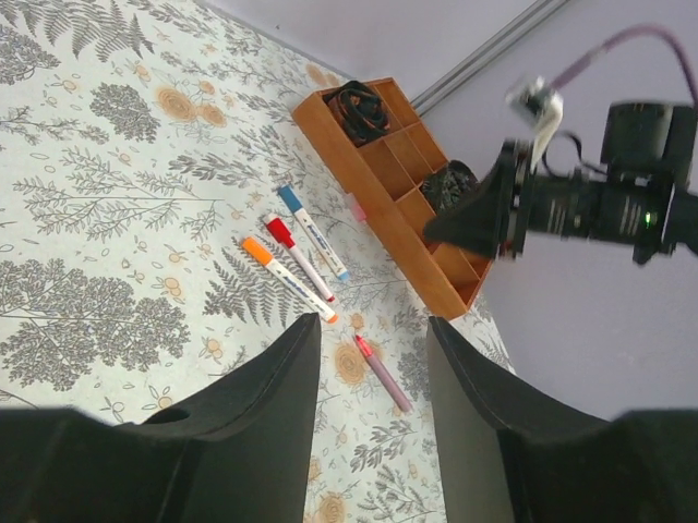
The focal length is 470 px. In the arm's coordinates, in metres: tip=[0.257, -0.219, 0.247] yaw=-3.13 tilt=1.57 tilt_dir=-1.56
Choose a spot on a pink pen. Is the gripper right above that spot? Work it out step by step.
Pink pen: at (372, 360)
Going straight down, the gripper lands at: (89, 478)
Offset right in the picture: about 0.227 m
Offset up in the picture: about 0.167 m
Picture right, in the arm's axes = (cos(yaw), sin(yaw)) = (cos(-3.13), sin(-3.13)) = (-1.000, -0.012)
Picture up, in the arm's axes = (-sin(yaw), cos(yaw)) = (0.012, -1.000)
Move = offset right * picture right + offset up * picture up = 0.227 * (-1.000, -0.012) + 0.167 * (0.012, -1.000) = (-0.225, -0.170) m
Target = tip + move = (0.257, -0.219) + (-0.225, -0.170) = (0.032, -0.389) m
Distance to move = sqrt((-0.225)^2 + (-0.170)^2) = 0.282 m
Lined up (within 0.02 m)? 0.282 >= 0.02, so no
